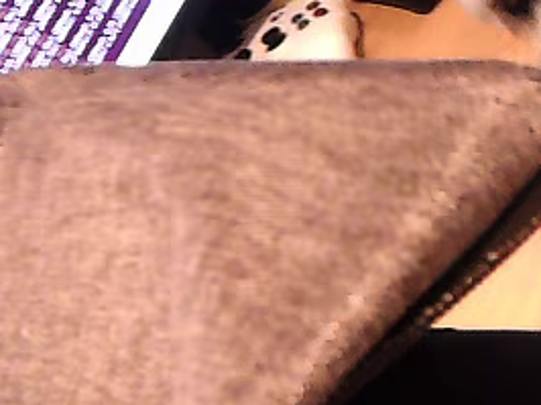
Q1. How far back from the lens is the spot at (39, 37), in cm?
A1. 59.9 centimeters

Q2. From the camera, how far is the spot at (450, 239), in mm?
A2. 115 millimeters

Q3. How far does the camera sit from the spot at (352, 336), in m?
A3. 0.113 meters

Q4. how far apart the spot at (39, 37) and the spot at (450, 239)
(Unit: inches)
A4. 20.7 inches

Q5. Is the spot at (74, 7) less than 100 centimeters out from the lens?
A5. yes

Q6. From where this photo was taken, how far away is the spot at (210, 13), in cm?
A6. 75.2 centimeters

